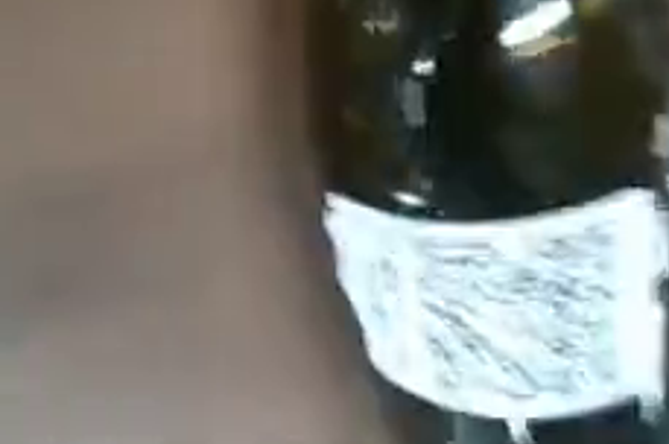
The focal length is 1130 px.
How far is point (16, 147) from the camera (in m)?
0.245
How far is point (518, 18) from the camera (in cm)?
20.8
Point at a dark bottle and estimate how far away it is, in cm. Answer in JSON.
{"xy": [515, 30], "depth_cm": 20.9}
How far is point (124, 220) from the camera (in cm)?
26.5
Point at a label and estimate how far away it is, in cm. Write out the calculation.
Location: (509, 308)
Edge pixels: (354, 314), (664, 305)
Span in the image = √((664 − 354)² + (314 − 305)²) = 310 px
Actual span ≈ 6.5 cm
Distance from the camera = focal length × actual span ÷ span in the image = 1130 × 6.5 ÷ 310 = 23.7 cm
